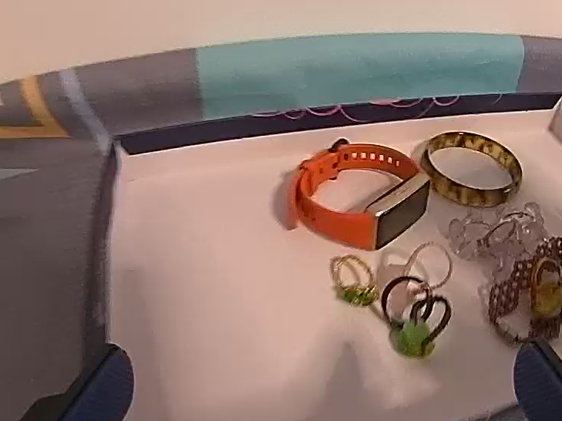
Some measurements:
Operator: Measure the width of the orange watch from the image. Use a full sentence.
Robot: The real-world width of the orange watch is close to 6.7 centimetres.
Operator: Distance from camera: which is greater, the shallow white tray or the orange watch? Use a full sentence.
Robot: Ranking the shallow white tray and the orange watch by depth, the farther comes out as the orange watch.
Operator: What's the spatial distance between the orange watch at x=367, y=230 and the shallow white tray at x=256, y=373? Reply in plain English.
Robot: Straight-line distance, the orange watch at x=367, y=230 to the shallow white tray at x=256, y=373: 8.1 centimetres.
